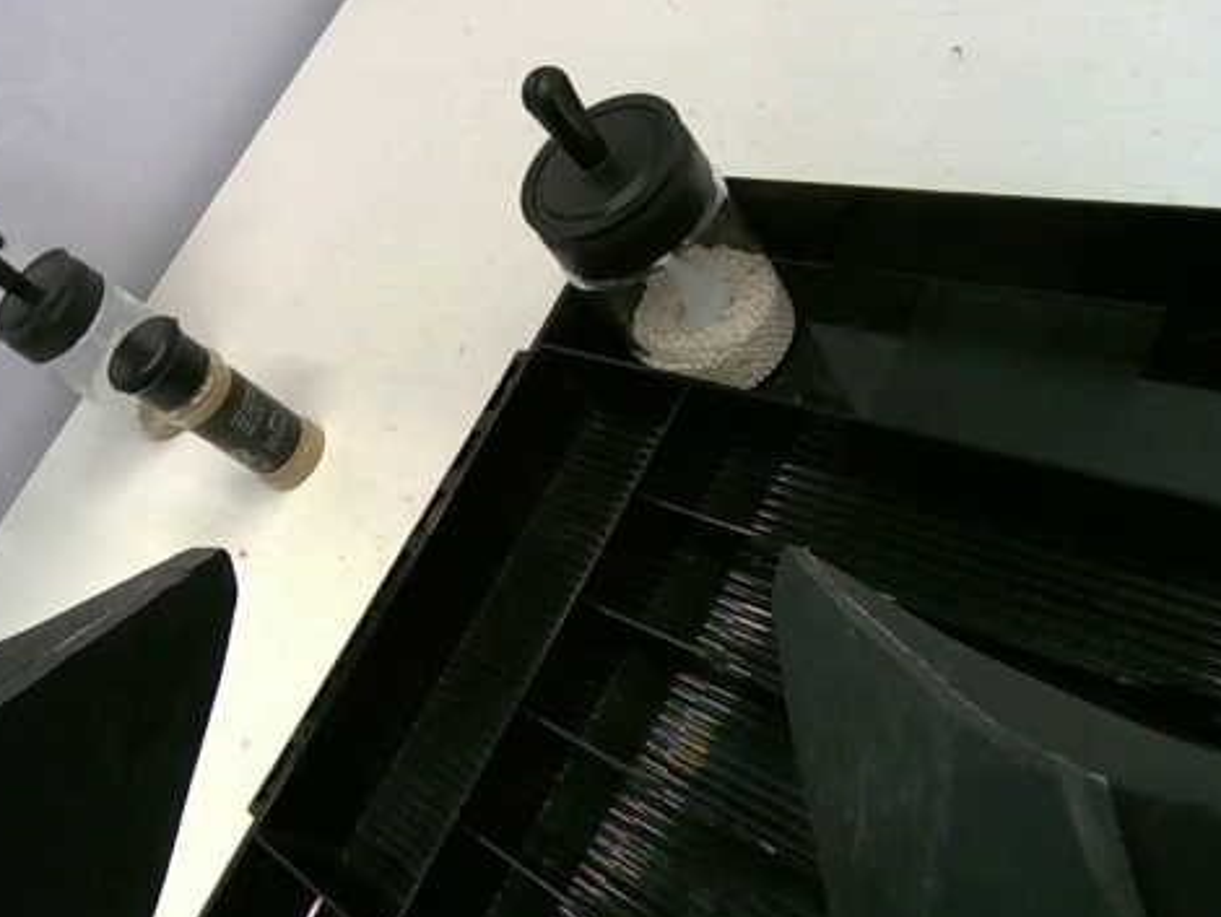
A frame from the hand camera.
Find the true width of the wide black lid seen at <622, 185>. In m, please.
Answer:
0.066 m
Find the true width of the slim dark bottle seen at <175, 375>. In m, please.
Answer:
0.034 m
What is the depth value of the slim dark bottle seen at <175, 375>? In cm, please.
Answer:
45.9 cm
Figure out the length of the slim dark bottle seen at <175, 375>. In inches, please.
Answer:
4.3 in
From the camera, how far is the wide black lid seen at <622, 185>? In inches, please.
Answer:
12.8 in
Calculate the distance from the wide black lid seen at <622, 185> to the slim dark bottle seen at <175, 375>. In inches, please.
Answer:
9.4 in
